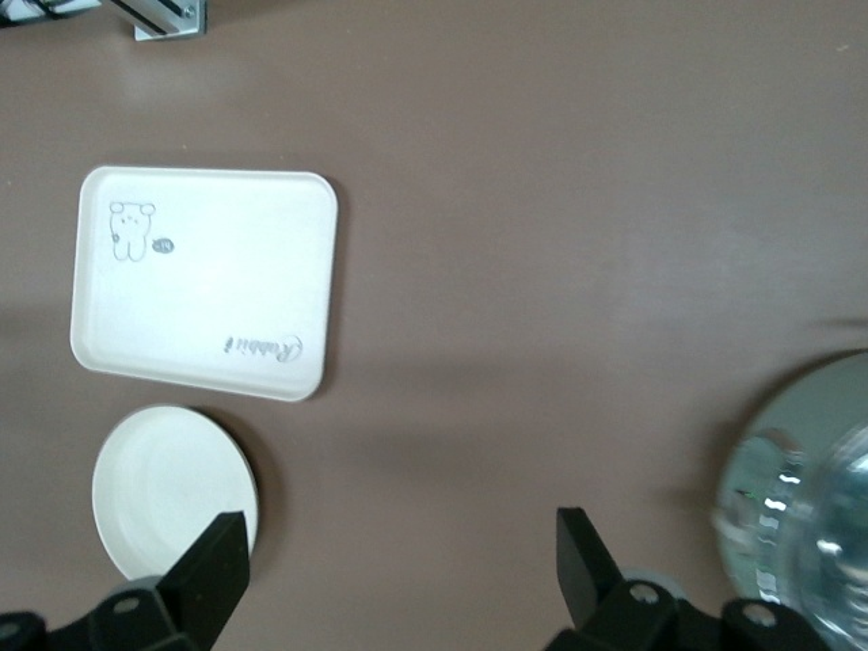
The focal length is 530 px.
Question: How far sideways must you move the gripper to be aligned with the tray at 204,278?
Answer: 22.4 cm to the left

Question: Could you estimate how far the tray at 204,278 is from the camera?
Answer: Roughly 53.4 cm

